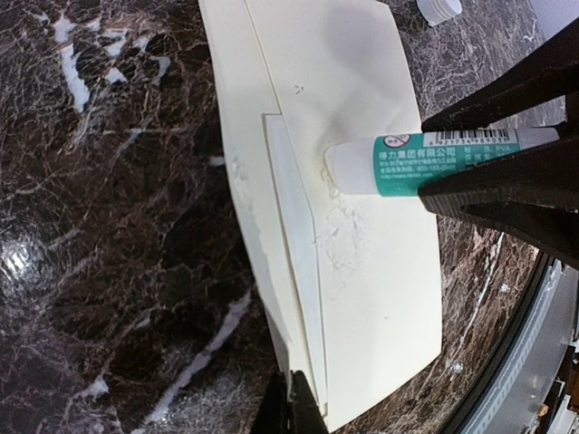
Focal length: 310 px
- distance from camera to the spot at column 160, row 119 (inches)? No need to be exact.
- approx. 4in
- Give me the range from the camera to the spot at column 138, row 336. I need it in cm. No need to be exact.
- approx. 9cm
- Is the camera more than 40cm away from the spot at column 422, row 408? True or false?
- false
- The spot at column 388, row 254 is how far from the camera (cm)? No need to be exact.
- approx. 15cm
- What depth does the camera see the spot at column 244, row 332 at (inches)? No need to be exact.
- approx. 4in
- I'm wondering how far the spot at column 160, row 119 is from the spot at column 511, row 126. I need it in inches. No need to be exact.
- approx. 12in
